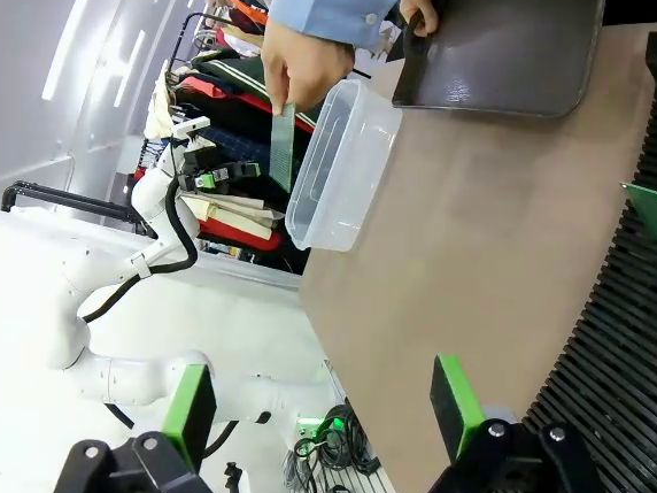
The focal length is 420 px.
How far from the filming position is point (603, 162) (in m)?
0.311

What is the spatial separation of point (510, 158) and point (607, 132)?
13.7 centimetres

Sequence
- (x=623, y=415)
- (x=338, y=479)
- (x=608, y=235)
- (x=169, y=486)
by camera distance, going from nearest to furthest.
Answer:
(x=169, y=486)
(x=623, y=415)
(x=608, y=235)
(x=338, y=479)

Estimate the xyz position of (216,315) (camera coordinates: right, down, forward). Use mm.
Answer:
(-552, 341, 1976)

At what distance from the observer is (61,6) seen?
7.225 feet

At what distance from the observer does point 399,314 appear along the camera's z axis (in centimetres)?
58.0

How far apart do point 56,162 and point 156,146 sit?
218.1 centimetres

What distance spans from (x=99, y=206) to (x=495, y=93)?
2168mm

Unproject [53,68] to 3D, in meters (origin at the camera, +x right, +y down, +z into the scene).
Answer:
(-2.137, -1.404, 2.514)

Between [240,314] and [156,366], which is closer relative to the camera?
[156,366]

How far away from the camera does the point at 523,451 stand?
0.294 ft

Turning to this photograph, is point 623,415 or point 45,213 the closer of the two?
point 623,415

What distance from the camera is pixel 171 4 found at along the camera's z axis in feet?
17.837

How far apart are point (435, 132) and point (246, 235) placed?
163.6cm

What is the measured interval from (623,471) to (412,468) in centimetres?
28.4

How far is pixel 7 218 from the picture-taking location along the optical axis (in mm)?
1675

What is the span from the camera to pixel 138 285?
184.8 centimetres

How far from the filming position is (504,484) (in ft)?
0.291

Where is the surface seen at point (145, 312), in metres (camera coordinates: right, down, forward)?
(-0.894, 0.320, 1.873)

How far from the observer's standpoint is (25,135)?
247.3 centimetres

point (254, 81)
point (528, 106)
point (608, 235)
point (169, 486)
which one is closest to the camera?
point (169, 486)

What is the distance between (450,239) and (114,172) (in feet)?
21.770

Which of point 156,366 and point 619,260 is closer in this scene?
point 619,260
